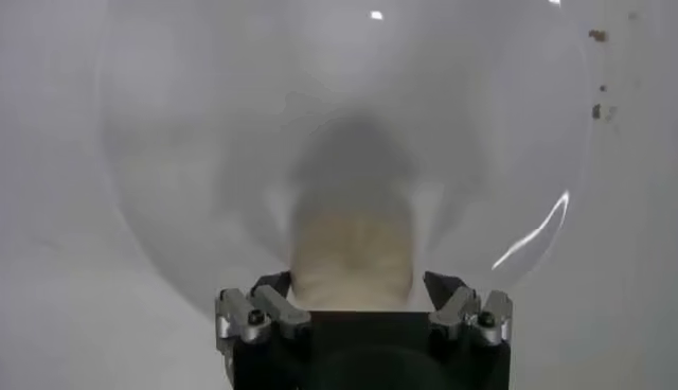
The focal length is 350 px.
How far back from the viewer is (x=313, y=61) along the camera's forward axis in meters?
0.236

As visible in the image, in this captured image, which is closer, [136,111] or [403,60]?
[136,111]

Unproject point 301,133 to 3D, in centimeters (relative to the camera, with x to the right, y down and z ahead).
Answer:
(-2.9, -4.4, 24.0)

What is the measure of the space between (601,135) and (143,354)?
0.372m

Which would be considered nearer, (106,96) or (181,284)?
(106,96)

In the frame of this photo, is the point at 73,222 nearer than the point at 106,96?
No

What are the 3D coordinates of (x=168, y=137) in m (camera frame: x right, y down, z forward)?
(-0.114, -0.039, 0.227)

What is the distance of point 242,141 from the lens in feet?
0.773

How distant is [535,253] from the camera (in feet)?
0.861

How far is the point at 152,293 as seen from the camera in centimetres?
23.8

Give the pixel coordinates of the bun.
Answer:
[352,249]

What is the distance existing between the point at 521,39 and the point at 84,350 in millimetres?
374

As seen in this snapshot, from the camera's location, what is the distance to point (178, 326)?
0.789ft

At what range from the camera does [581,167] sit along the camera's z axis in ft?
0.858

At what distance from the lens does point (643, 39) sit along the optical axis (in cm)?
26.0

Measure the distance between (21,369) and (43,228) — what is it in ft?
0.313

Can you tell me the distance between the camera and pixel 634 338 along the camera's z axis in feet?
0.906

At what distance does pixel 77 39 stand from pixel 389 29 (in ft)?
0.685
